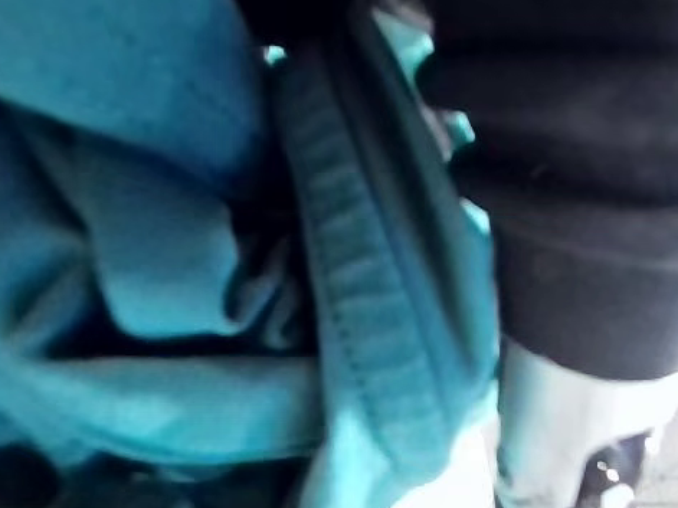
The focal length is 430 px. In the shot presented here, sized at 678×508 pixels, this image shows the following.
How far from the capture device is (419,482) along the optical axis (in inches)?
2.76

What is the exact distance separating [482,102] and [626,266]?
0.097 ft

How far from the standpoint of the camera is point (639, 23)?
0.171 feet

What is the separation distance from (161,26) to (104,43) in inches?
0.43

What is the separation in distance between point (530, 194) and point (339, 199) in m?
0.03

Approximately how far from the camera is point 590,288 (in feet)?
0.19

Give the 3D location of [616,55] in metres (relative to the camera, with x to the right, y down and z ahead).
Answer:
(0.036, -0.026, 0.053)

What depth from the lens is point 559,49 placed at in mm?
51

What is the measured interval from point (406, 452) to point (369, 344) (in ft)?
0.07

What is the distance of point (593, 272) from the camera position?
0.06m

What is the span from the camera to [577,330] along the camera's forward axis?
0.06 m

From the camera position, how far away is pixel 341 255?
6.5cm

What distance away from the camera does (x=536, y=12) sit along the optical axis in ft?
0.19

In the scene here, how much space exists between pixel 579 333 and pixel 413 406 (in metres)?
0.03

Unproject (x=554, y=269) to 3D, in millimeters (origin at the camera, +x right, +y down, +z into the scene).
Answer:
(32, 2, 61)

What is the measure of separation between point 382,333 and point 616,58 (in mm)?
49

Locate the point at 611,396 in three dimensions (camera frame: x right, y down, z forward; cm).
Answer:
(4.3, 2.3, 6.5)

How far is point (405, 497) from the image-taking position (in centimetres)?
7.2
